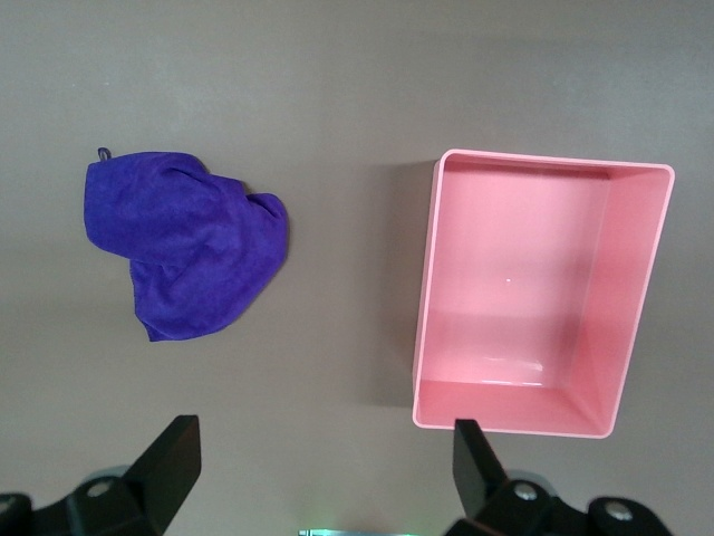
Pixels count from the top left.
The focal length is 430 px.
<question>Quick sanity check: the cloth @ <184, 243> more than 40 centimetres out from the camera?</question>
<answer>yes</answer>
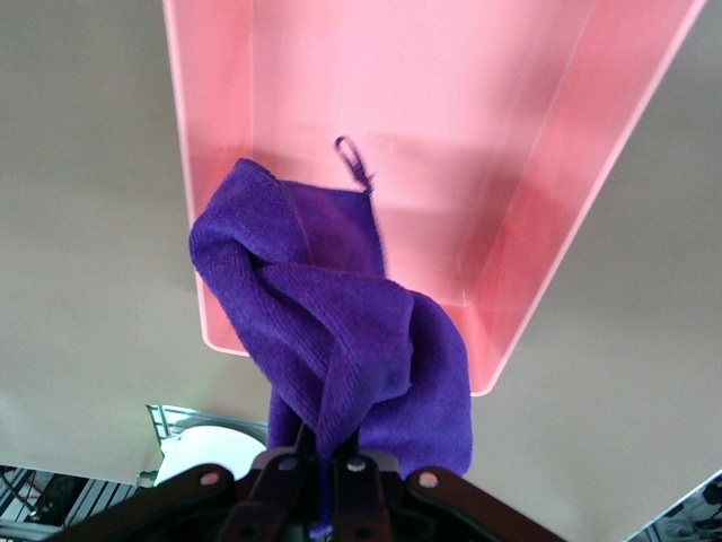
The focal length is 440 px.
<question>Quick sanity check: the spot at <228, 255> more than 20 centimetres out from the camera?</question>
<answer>no</answer>
